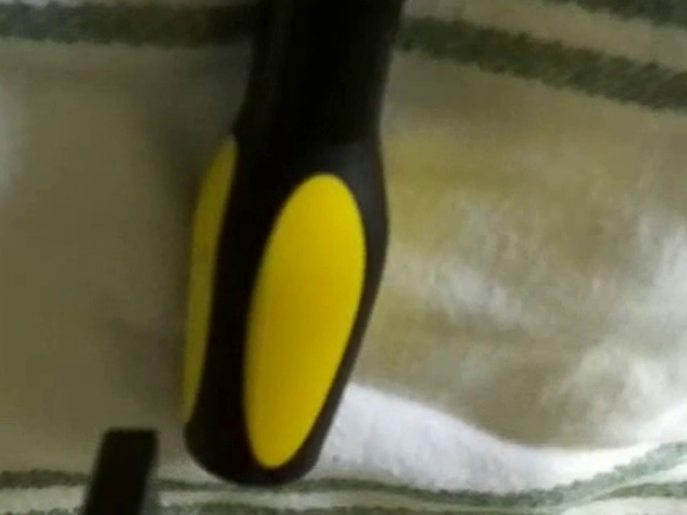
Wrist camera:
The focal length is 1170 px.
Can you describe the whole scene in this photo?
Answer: A black handle with yellow oval panels, like that of a hand tool, lies on pale fabric with green stripes. The far end of the handle runs out of view at the top. A small dark piece, possibly a gripper finger, pokes in at the bottom left.
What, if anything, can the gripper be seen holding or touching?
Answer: Nothing that can be seen
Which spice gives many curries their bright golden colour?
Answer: Turmeric
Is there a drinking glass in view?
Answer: No, there isn't
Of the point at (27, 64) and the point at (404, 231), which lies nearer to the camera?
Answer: The point at (27, 64)
